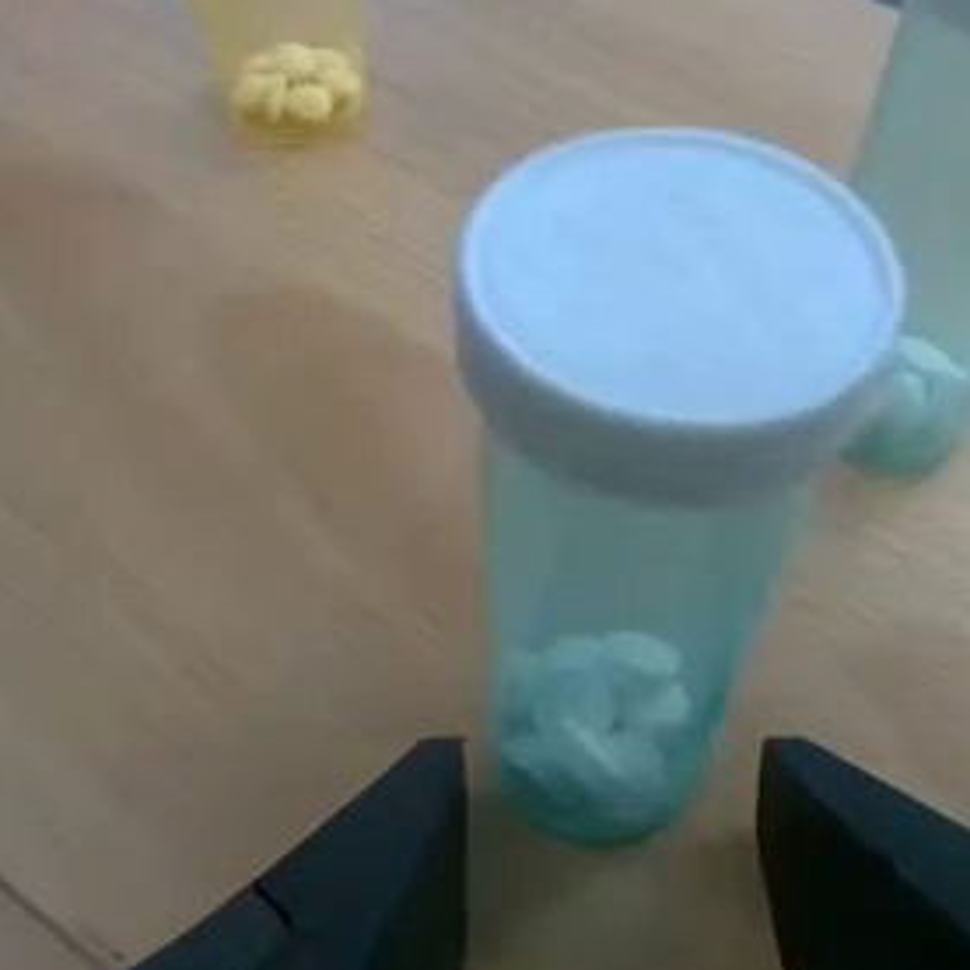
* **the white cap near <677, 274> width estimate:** 0.025 m
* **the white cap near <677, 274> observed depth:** 0.065 m
